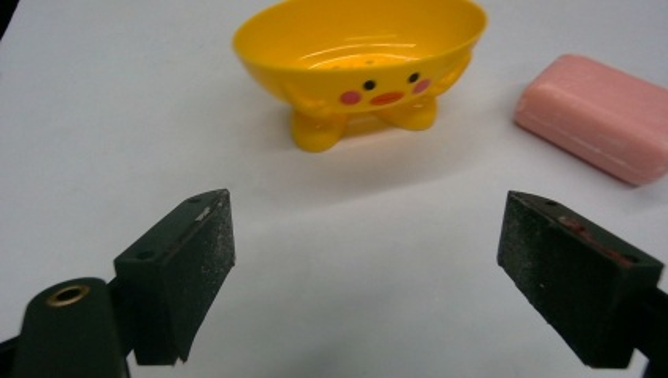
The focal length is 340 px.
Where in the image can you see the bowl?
(363,63)

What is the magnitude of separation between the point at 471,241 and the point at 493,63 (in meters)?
0.148

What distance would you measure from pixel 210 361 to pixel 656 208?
0.708ft

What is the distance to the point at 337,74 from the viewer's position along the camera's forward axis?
14.3 centimetres

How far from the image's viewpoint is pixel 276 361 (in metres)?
0.125

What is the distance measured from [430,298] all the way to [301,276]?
0.054 meters

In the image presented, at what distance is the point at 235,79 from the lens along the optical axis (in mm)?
225

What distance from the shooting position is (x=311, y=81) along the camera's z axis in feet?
0.477

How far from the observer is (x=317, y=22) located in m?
0.189

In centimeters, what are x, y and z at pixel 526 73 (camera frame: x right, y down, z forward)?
(13.3, -7.9, 23.2)

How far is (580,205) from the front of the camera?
0.168 meters

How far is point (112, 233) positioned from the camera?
15.6 centimetres

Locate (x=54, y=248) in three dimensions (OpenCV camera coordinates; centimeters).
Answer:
(-12.5, 2.7, 15.2)

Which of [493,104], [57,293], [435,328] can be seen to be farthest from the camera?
[493,104]

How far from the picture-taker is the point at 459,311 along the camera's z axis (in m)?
0.136

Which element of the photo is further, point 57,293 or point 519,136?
point 519,136

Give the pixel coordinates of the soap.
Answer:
(597, 118)

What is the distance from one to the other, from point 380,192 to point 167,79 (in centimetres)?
16.3

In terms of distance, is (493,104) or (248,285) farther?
(493,104)
